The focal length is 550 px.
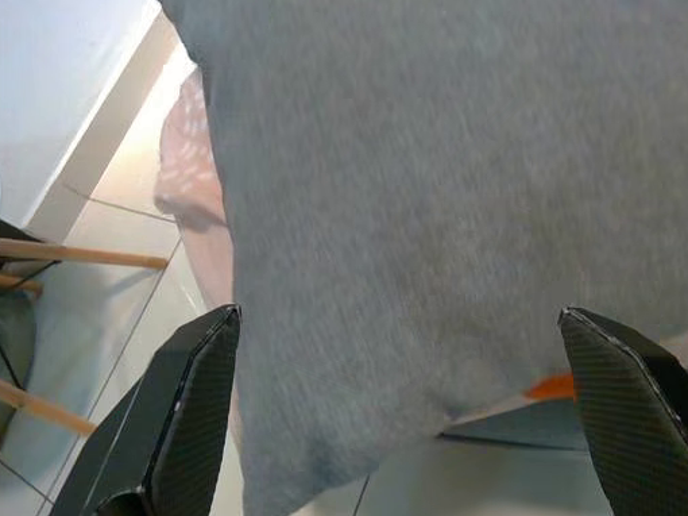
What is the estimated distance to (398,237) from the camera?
0.19 m

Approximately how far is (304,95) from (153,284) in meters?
1.01

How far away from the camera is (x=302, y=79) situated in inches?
9.37

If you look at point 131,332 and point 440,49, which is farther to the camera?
point 131,332

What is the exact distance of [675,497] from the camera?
2.86 inches

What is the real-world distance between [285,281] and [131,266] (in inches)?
43.17

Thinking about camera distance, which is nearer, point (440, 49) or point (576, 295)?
point (576, 295)

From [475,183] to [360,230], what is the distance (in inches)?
1.73

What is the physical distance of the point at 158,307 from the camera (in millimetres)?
1123

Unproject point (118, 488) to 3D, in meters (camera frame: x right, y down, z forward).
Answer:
(-0.027, 0.027, 0.065)

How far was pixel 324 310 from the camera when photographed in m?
0.20

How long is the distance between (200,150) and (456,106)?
0.973 feet

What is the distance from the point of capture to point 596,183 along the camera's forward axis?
171 mm

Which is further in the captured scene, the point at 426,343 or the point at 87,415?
the point at 87,415

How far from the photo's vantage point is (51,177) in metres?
1.30

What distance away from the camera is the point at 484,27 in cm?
20.2

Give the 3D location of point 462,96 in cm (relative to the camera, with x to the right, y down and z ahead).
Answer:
(4.3, -5.9, 19.5)

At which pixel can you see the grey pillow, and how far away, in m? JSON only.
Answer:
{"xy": [464, 192], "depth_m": 0.185}
